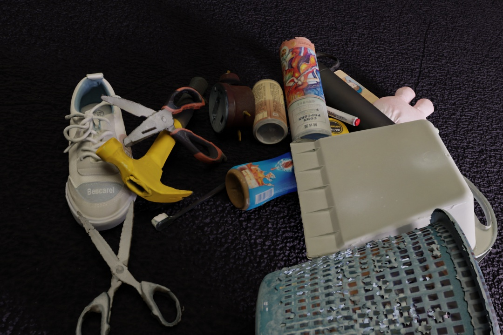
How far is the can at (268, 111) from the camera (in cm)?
74.2
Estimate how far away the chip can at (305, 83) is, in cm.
75.3
